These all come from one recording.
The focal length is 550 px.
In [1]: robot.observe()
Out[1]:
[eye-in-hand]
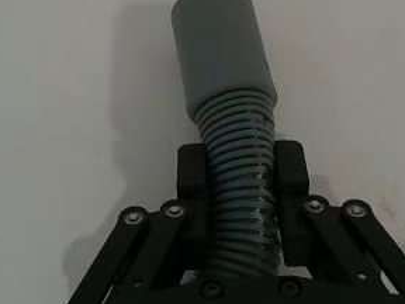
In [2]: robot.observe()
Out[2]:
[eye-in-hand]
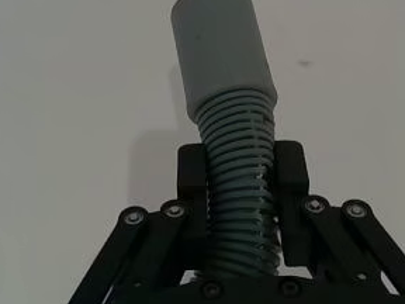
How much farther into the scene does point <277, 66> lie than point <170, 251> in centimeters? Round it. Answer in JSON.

{"answer_cm": 15}

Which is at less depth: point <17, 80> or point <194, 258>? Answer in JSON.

{"answer": "point <194, 258>"}

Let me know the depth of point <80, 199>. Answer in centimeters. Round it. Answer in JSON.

{"answer_cm": 25}

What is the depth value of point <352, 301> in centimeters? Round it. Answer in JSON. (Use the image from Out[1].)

{"answer_cm": 12}

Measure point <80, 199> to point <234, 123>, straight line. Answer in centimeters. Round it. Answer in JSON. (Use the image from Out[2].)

{"answer_cm": 11}

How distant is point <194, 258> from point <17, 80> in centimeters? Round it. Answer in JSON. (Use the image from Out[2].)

{"answer_cm": 17}

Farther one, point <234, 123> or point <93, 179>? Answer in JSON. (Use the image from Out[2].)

{"answer": "point <93, 179>"}

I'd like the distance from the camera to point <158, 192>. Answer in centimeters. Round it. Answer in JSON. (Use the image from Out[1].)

{"answer_cm": 18}

